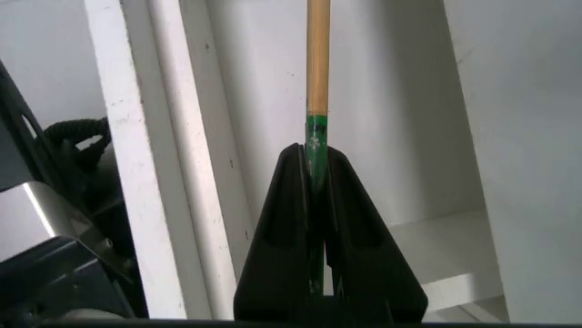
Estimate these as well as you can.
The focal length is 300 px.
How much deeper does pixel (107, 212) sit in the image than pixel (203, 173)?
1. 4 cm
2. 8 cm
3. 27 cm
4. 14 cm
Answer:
3
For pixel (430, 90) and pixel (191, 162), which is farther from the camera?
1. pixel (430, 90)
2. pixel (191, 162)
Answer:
1
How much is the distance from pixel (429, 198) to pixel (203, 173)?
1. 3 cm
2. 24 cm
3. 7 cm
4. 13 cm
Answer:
2
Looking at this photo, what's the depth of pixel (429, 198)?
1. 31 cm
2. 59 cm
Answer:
1
